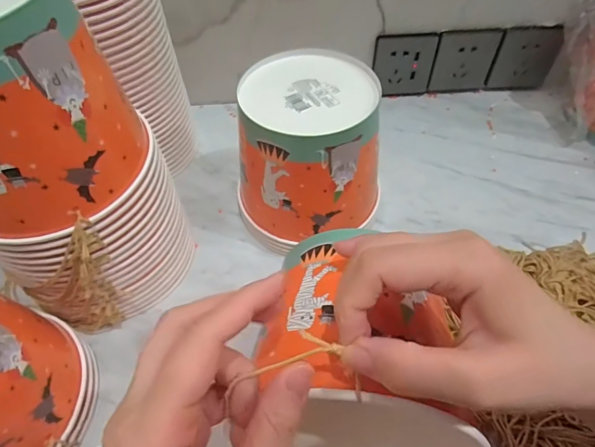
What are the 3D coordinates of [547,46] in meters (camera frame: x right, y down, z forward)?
(0.345, -0.244, 0.554)

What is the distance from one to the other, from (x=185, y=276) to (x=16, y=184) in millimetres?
200

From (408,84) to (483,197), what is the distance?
210mm

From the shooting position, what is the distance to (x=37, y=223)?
10.95 inches

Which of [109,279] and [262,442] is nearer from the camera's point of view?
[262,442]

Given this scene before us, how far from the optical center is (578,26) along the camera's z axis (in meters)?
0.466

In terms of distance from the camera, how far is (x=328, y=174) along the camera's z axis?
0.359 meters

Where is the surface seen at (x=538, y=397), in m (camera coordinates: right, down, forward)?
(0.097, 0.070, 0.163)

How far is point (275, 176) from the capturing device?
368 mm

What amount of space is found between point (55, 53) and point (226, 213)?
0.267 meters

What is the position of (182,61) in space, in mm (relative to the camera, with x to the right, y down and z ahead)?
(-150, -210, 521)

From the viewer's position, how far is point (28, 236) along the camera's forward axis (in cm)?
28.3

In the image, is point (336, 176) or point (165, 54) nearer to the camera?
point (336, 176)

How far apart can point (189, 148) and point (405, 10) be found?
34.1 cm

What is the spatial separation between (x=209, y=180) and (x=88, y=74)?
258mm

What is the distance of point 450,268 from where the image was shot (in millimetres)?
169

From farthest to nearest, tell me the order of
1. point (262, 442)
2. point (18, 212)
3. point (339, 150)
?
1. point (339, 150)
2. point (18, 212)
3. point (262, 442)

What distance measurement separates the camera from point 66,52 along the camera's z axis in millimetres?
240

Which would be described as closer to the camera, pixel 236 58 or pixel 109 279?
pixel 109 279

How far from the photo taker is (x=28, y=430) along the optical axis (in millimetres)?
286

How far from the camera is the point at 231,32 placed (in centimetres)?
51.3

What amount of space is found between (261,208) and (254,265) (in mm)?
65

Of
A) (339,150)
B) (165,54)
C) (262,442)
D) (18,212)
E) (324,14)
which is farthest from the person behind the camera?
(324,14)
